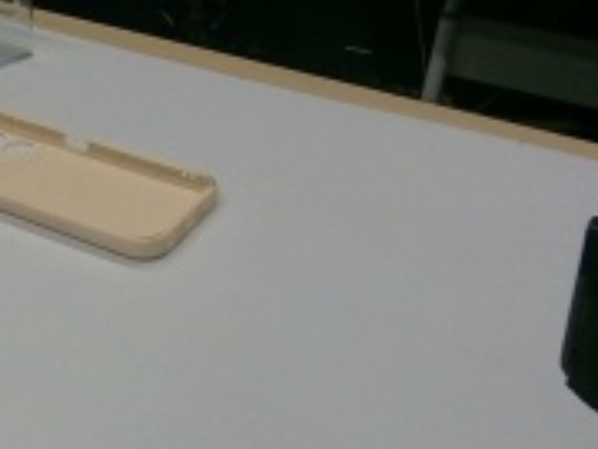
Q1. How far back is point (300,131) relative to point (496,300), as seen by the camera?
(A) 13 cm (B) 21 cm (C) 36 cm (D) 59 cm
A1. A

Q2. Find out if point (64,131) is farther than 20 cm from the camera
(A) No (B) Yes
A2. B

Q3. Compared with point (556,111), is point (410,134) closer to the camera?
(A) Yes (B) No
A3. A

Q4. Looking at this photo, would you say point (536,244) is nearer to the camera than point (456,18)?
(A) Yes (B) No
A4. A

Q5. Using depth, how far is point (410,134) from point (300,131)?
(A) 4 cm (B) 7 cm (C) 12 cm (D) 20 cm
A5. B

